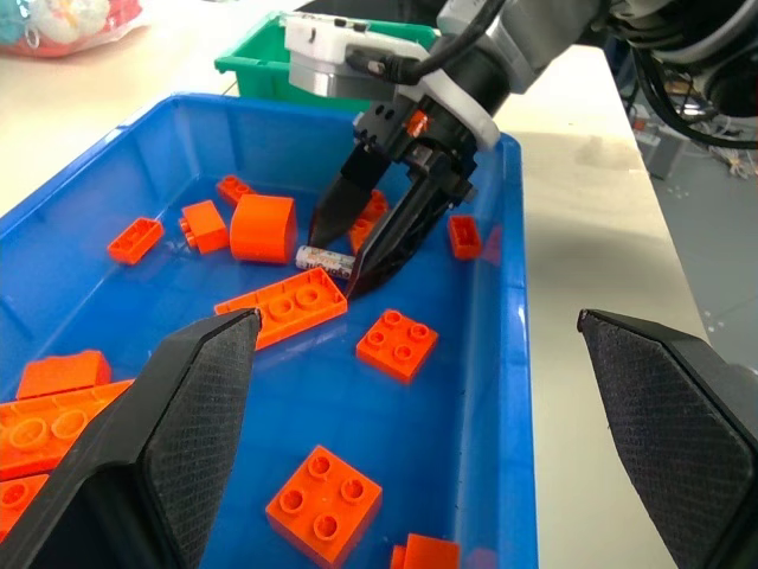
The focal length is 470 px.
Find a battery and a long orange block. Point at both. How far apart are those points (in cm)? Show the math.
Battery: at (338, 266), depth ~ 25.0 cm
Long orange block: at (325, 509), depth ~ 15.8 cm
Gap in the image plane ~ 8.7 cm
Depth gap = 25.0 - 15.8 = 9.2 cm
Straight-line distance = sqrt(gap in the image plane**2 + depth gap**2) = sqrt(8.7**2 + 9.2**2) = 12.7 cm
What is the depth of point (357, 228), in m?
0.275
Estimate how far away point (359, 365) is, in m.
0.219
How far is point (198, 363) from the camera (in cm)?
7.2
